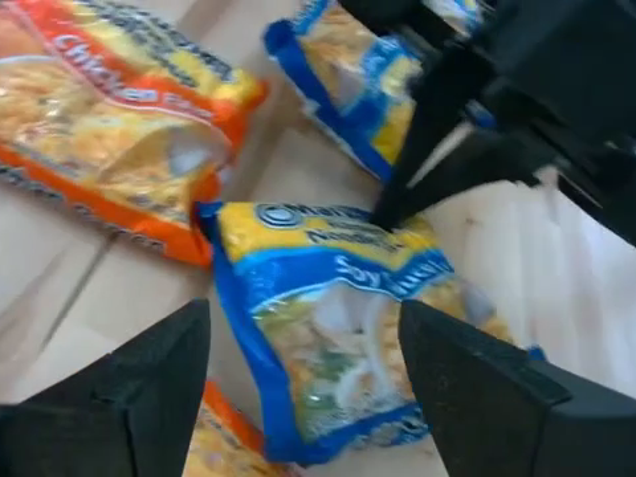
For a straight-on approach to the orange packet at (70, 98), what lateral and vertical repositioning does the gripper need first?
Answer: left 8.3 cm, up 5.1 cm
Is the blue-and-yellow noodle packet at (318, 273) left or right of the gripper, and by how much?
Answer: right 0.9 cm
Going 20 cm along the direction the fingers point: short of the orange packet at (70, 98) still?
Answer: no
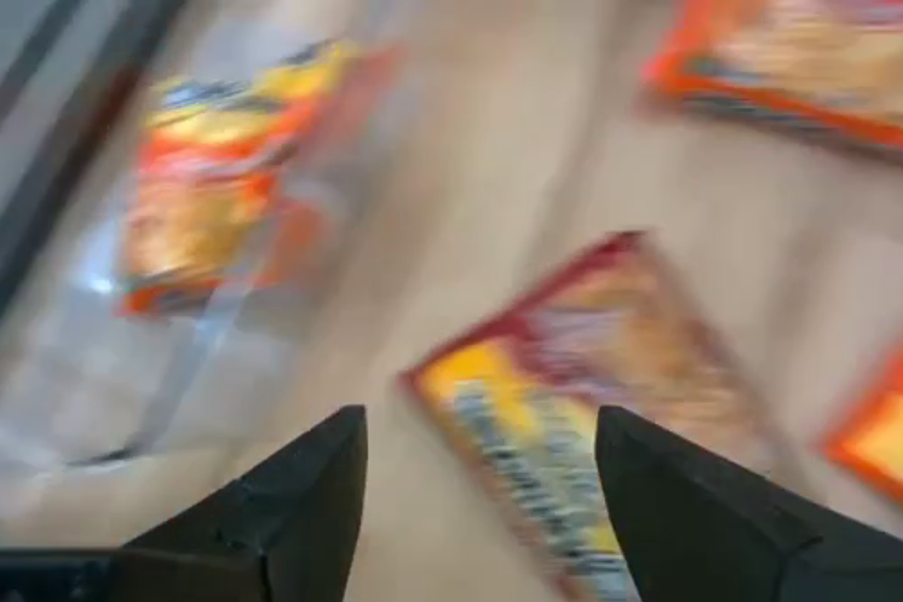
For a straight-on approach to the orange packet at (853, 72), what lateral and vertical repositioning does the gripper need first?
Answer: right 17.2 cm, up 7.4 cm
